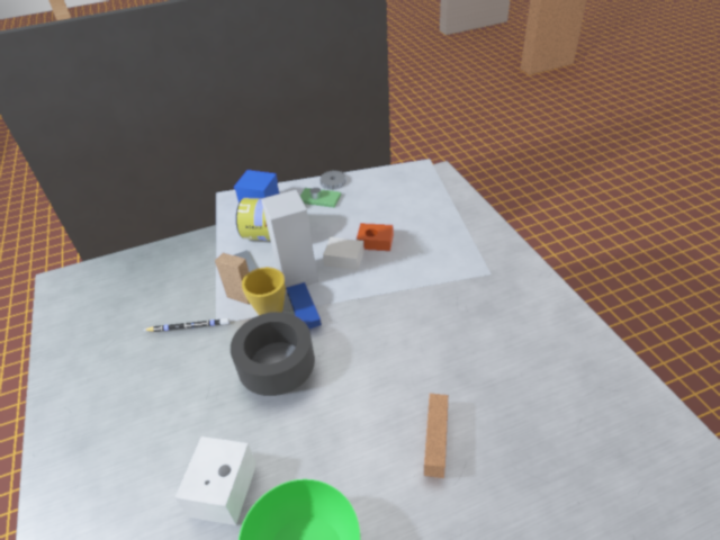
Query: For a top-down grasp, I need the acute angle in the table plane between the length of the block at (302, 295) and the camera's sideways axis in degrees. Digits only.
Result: 70
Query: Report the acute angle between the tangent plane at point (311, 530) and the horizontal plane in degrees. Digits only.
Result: 0
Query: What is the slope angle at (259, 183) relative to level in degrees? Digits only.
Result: 1
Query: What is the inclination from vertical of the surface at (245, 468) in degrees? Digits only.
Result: 1
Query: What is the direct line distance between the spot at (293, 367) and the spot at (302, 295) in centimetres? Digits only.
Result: 16.6
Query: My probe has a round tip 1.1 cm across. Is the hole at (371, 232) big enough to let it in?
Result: yes
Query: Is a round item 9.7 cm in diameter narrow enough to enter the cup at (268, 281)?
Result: no
